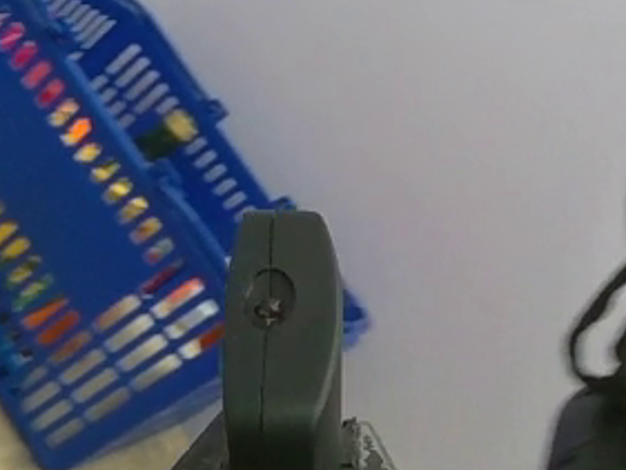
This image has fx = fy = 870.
Query: ok so the surface at [170, 70] and the surface at [268, 422], which one is further away from the camera in this shot
Result: The surface at [170, 70].
Query: Which one is farther, camera-wise: the surface at [315, 165] or the surface at [79, 304]?
Result: The surface at [315, 165], I'd say.
Query: Work out how far the surface at [206, 185] is from the camera's viewpoint. (Unit: m)
Result: The camera is 0.832 meters from the surface at [206, 185].
Query: Estimate the distance between the camera and the surface at [422, 250]. (Unit: m)
Result: Its depth is about 0.807 meters.
Query: What's the distance to the surface at [128, 457] from the camera position? (Unit: m)
Result: 0.708 meters, roughly.
